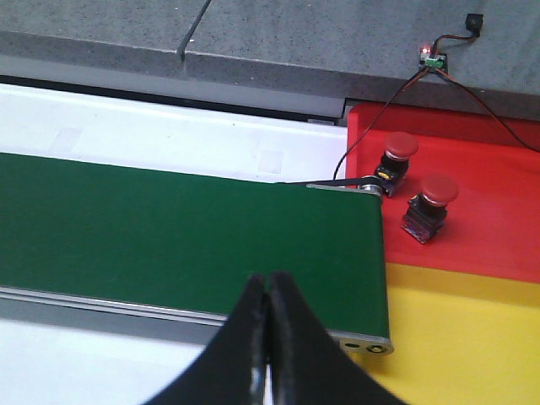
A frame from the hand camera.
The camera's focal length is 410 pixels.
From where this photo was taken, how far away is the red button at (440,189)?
16.6 in
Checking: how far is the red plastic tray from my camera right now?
19.0 in
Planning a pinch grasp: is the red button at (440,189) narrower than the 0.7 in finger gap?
No
